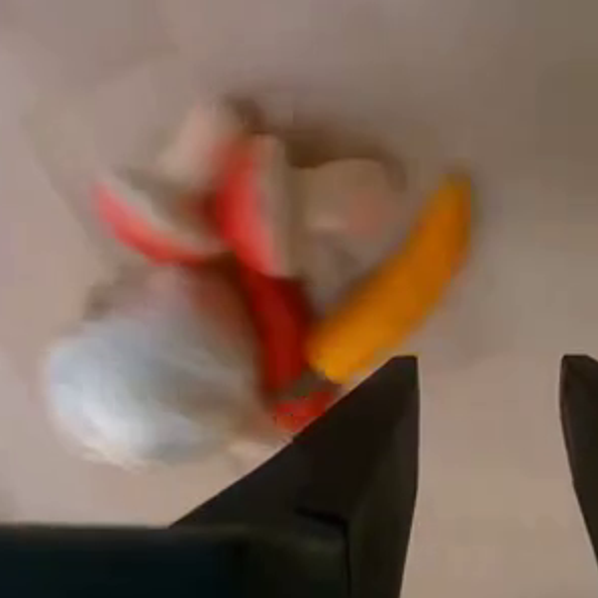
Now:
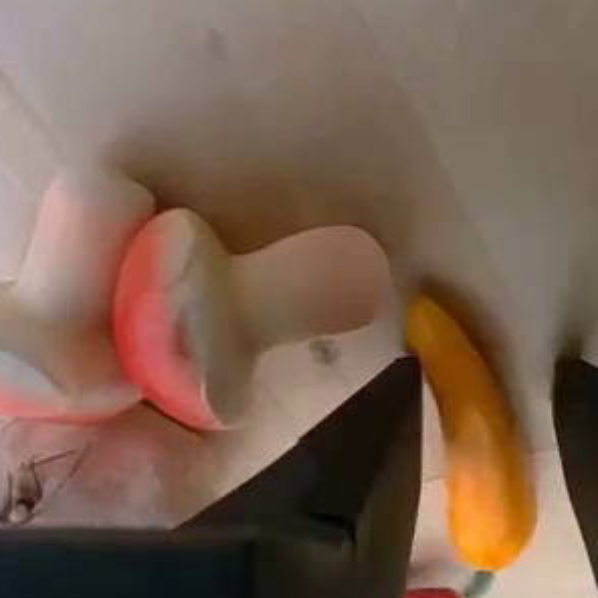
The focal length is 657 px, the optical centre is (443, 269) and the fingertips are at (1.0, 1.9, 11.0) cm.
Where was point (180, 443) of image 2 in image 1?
[248, 286]
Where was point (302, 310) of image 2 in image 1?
[335, 208]
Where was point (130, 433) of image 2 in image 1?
[215, 277]
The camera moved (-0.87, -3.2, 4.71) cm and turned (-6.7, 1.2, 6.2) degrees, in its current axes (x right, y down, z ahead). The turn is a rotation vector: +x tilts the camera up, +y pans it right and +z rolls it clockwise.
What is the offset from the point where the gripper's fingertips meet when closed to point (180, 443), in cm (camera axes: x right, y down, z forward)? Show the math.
Match in image 1: (248, 286)
Lens distortion: small
With the camera's turn undone = (248, 286) rotated by (6.7, -1.2, -6.2) degrees = (231, 231)
Parallax in y = 231 - 443 = -212 px
Pixels from centre = 231 - 269 = -38 px
Depth = (focal length * move down - pixels from centre * move ahead) / parallax = (657 * (-3.2) - (-38) * 4.71) / (-212) = (-2102.4 - (-178.98)) / (-212) = -1923.42 / (-212) = 9.1 cm
Right of the camera = (x - centre x) * depth / focal length = (180 - 443) * 9.1 / 657 = -3.6 cm
Down from the camera = (y - centre y) * depth / focal length = (443 - 269) * 9.1 / 657 = 2.4 cm
From the fingertips = (right, down, depth) - fingertips = (-3.6, 2.4, 9.1) - (1.0, 1.9, 11.0) = (-4.6, 0.5, -1.9) cm
Between the fingers? maybe
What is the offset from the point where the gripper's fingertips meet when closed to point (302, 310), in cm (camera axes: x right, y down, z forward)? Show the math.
Match in image 1: (335, 208)
Lens distortion: small
With the camera's turn undone = (335, 208) rotated by (6.7, -1.2, -6.2) degrees = (309, 142)
Parallax in y = 142 - 310 = -168 px
Pixels from centre = 142 - 269 = -127 px
Depth = (focal length * move down - pixels from centre * move ahead) / parallax = (657 * (-3.2) - (-127) * 4.71) / (-168) = (-2102.4 - (-598.17)) / (-168) = -1504.23 / (-168) = 9.0 cm
Right of the camera = (x - centre x) * depth / focal length = (302 - 443) * 9.0 / 657 = -1.9 cm
Down from the camera = (y - centre y) * depth / focal length = (310 - 269) * 9.0 / 657 = 0.6 cm
From the fingertips = (right, down, depth) - fingertips = (-1.9, 0.6, 9.0) - (1.0, 1.9, 11.0) = (-2.9, -1.3, -2.0) cm
Between the fingers? no
